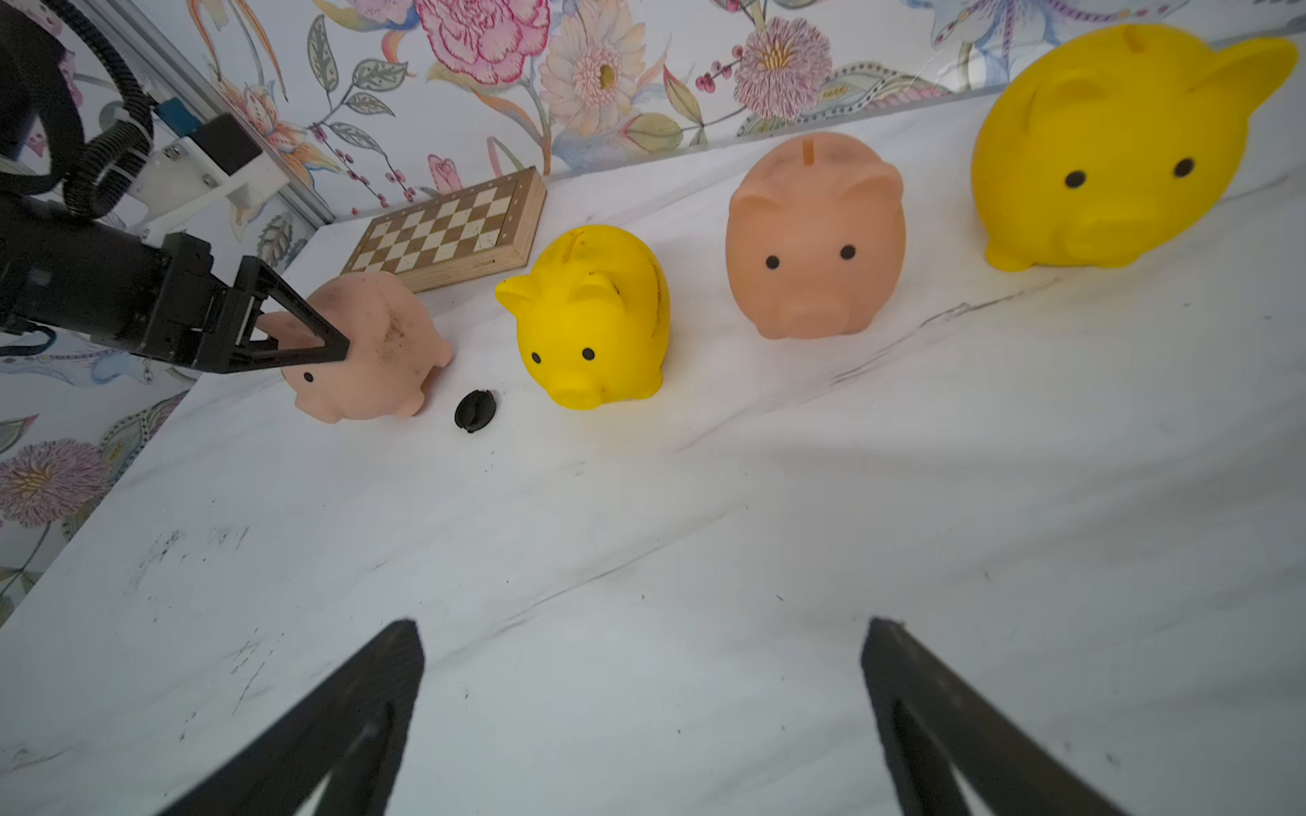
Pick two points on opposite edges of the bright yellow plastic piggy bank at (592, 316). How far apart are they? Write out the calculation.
Real span: about 10.5 cm
Edges: (559, 237), (627, 399)
Span in pixels = sqrt((627 - 559)^2 + (399 - 237)^2) = 176 px
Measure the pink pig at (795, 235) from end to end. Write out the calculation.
Real span: about 9.2 cm
Edges: (726, 235), (905, 235)
Span in pixels = 905 - 726 = 179 px
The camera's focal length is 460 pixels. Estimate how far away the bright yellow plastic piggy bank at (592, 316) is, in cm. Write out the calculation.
Depth = focal length * real span / span in pixels = 460 * 10.5 / 176 = 27.4 cm
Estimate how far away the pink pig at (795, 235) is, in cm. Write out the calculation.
Depth = focal length * real span / span in pixels = 460 * 9.2 / 179 = 23.6 cm
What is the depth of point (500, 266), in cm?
46.9
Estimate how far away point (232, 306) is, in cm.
25.6
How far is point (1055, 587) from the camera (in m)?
0.20
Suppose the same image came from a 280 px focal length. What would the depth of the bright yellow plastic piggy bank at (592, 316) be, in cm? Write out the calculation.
Depth = focal length * real span / span in pixels = 280 * 10.5 / 176 = 16.7 cm
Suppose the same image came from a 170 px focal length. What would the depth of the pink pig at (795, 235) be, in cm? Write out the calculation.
Depth = focal length * real span / span in pixels = 170 * 9.2 / 179 = 8.7 cm
